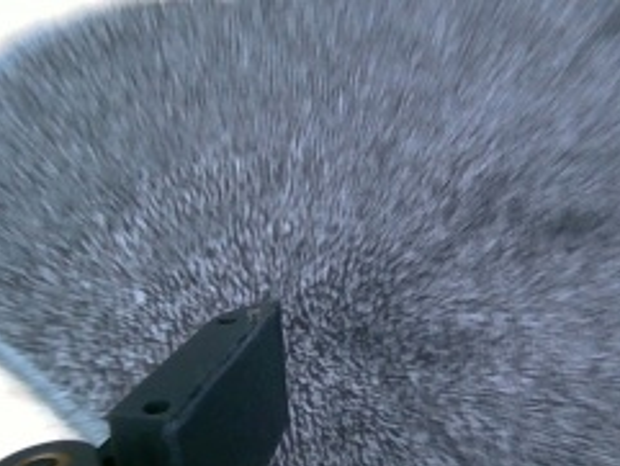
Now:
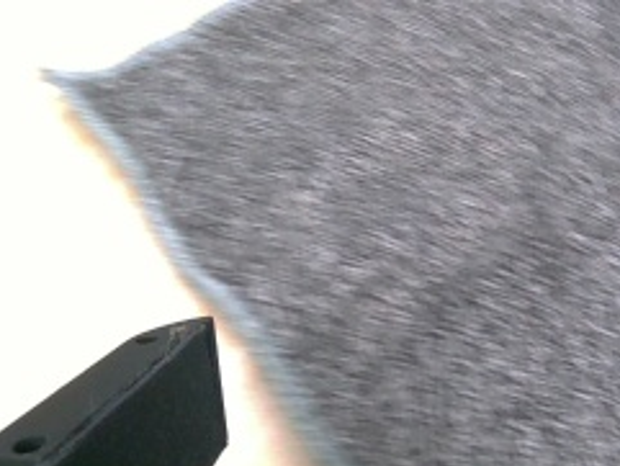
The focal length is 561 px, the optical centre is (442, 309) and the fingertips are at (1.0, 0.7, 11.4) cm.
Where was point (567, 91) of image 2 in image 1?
[415, 109]
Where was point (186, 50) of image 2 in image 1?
[0, 77]
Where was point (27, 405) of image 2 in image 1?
out of view
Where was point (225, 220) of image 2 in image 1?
[32, 271]
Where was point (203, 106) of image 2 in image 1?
[15, 140]
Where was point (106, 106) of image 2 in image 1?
out of view
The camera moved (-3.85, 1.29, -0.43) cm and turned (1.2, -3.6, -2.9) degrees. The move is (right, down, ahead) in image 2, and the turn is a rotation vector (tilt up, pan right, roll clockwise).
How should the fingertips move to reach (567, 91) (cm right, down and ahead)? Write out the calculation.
Same point in image 1: (415, 109)
Lens distortion: small
Without the rotation = (415, 109) rotated by (-1.2, 3.6, 2.9) degrees = (460, 122)
Disparity in x = 460 − 567 = -107 px
Pixels from centre = 460 − 442 = 18 px
Depth = (focal length × move right − pixels from centre × move ahead) ÷ disparity = (561 × (-3.85) − 18 × (-0.43)) ÷ (-107) = (-2159.85 − (-7.74)) ÷ (-107) = -2152.11 ÷ (-107) = 20.1 cm
Right of the camera = (x − centre x) × depth ÷ focal length = (567 − 442) × 20.1 ÷ 561 = 4.5 cm
Down from the camera = (y − centre y) × depth ÷ focal length = (91 − 309) × 20.1 ÷ 561 = -7.8 cm
From the fingertips = (right, down, depth) − fingertips = (4.5, -7.8, 20.1) − (1.0, 0.7, 11.4) = (3.5, -8.5, 8.7) cm
Between the fingers? no
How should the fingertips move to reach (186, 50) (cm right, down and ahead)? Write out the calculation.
Same point in image 1: (0, 77)
Lens distortion: small
Without the rotation = (0, 77) rotated by (-1.2, 3.6, 2.9) degrees = (69, 81)
Disparity in x = 69 − 186 = -117 px
Pixels from centre = 69 − 442 = -373 px
Depth = (focal length × move right − pixels from centre × move ahead) ÷ disparity = (561 × (-3.85) − (-373) × (-0.43)) ÷ (-117) = (-2159.85 − 160.39) ÷ (-117) = -2320.24 ÷ (-117) = 19.8 cm
Right of the camera ≈ -9.1 cm
Down from the camera ≈ -9.3 cm
From the fingertips = (right, down, depth) − fingertips = (-9.1, -9.3, 19.8) − (1.0, 0.7, 11.4) = (-10.1, -10.0, 8.4) cm
Between the fingers? no
